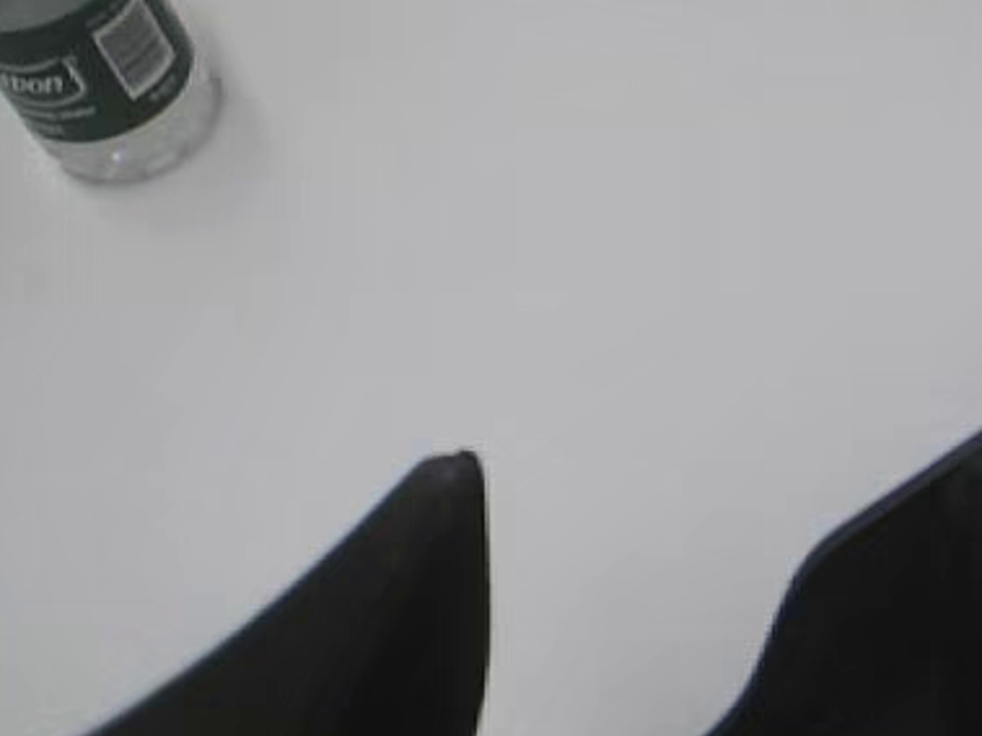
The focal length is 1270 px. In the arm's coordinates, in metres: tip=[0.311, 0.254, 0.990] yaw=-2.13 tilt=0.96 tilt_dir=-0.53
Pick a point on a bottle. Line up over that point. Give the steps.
Bottle: at (63, 3)
Spot straight below the gripper: below the picture
Gap right in the picture ≈ -0.188 m
Gap up in the picture ≈ 0.212 m
Picture right, in the arm's axes = (cos(yaw), sin(yaw)) = (cos(-2.13), sin(-2.13)) = (-0.531, -0.848)
Picture up, in the arm's axes = (-sin(yaw), cos(yaw)) = (0.848, -0.531)
Move = gap right · picture right + gap up · picture up = -0.188 · (-0.531, -0.848) + 0.212 · (0.848, -0.531) = (0.280, 0.047) m
New position = tip + move = (0.311, 0.254) + (0.280, 0.047) = (0.591, 0.301) m
Length of the move = √(0.280² + 0.047²) = 0.284 m
Lined up already (within 0.02 m)? 0.284 ≥ 0.02, so no
